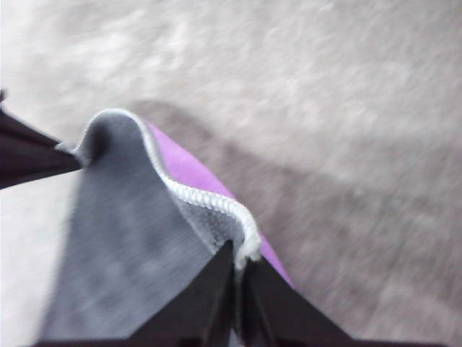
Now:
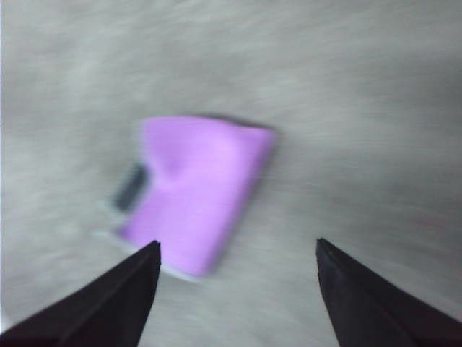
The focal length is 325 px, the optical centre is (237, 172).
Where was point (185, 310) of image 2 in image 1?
out of view
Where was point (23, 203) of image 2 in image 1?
out of view
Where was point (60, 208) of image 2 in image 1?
out of view
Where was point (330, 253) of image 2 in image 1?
on the gripper
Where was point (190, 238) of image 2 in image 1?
out of view
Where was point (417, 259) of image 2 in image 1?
out of view
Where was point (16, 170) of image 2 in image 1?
out of view
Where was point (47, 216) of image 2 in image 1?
out of view
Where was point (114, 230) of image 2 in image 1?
out of view
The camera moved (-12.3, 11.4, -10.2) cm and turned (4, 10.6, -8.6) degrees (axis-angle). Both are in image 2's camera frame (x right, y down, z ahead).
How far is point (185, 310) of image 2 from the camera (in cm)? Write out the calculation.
In image 1: out of view, so can't triangulate
Estimated depth ≈ 26.5 cm
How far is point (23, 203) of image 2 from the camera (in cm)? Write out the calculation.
In image 1: out of view, so can't triangulate
Estimated depth ≈ 40.2 cm
